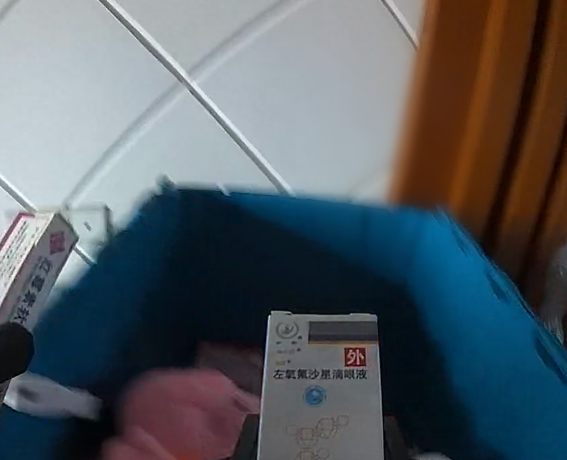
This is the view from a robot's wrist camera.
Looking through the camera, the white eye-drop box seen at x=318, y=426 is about 3.6 inches away.
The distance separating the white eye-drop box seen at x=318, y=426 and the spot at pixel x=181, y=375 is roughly 8.1 inches.
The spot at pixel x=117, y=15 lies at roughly 27.2 inches from the camera.
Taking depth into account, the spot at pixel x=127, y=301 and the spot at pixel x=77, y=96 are 22.4 inches apart.
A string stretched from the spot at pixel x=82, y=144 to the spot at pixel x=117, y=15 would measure 10.7 inches.
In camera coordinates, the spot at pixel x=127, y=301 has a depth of 14.7 inches.
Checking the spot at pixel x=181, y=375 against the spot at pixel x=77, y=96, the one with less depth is the spot at pixel x=181, y=375.
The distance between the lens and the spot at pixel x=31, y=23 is 25.6 inches.
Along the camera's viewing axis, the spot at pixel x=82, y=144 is 30.4 inches out.
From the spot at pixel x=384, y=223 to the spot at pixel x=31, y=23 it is 31.2 inches.
